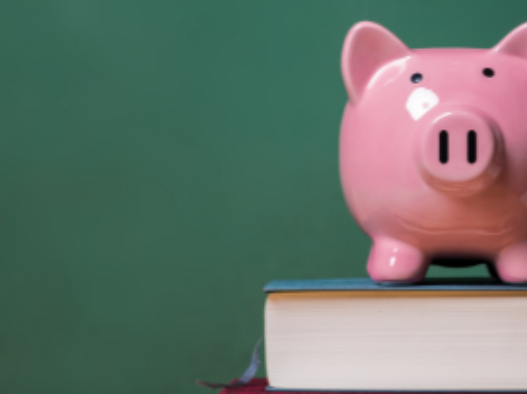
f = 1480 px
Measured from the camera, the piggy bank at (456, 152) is 79.4 centimeters away.
